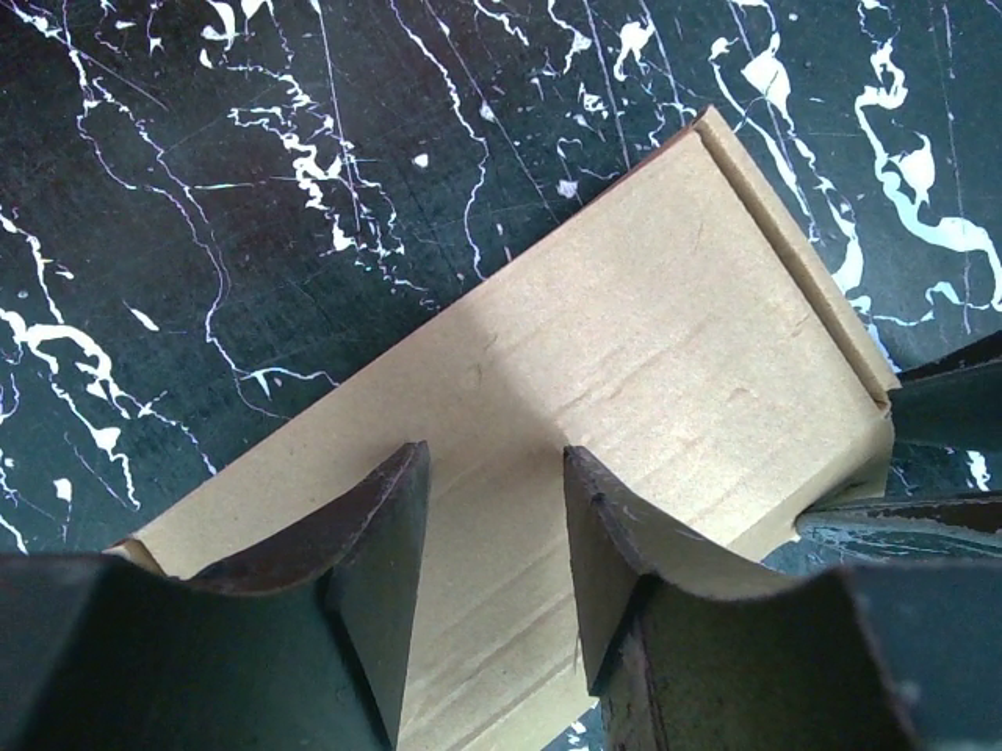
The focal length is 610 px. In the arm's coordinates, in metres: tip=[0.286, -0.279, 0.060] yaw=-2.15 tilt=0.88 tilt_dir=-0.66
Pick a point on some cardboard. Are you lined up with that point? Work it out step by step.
Cardboard: at (674, 335)
Going straight down, the gripper lands at: (494, 459)
Error right in the picture: about 0.045 m
Error up in the picture: about 0.031 m
Picture right, in the arm's axes = (cos(yaw), sin(yaw)) = (cos(-2.15), sin(-2.15)) = (-0.547, -0.837)
Picture up, in the arm's axes = (-sin(yaw), cos(yaw)) = (0.837, -0.547)
Move = error right * picture right + error up * picture up = 0.045 * (-0.547, -0.837) + 0.031 * (0.837, -0.547) = (0.001, -0.055) m
Target = tip + move = (0.286, -0.279) + (0.001, -0.055) = (0.287, -0.334) m
Distance to move = sqrt(0.001^2 + (-0.055)^2) = 0.055 m
Lined up (within 0.02 m)? 0.055 >= 0.02, so no
